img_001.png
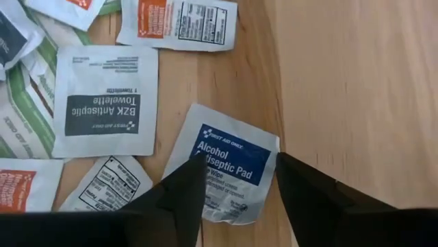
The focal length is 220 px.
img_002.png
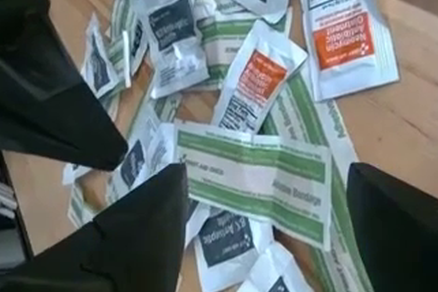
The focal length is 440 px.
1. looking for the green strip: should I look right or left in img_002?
right
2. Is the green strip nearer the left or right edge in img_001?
left
